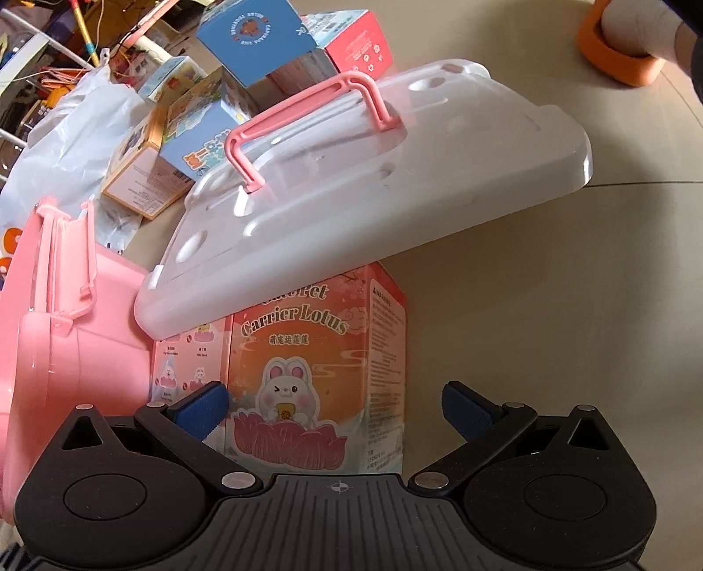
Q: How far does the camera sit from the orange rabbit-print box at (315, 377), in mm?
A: The depth is 127 mm.
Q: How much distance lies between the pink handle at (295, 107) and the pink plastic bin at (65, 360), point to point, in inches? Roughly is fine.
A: It comes to 7 in.
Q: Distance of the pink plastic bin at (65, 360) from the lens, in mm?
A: Close to 119 mm.
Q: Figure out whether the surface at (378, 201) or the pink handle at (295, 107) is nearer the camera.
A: It's the surface at (378, 201).
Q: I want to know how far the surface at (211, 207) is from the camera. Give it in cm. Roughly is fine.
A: About 21 cm.
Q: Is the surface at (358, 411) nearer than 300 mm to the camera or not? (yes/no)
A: Yes
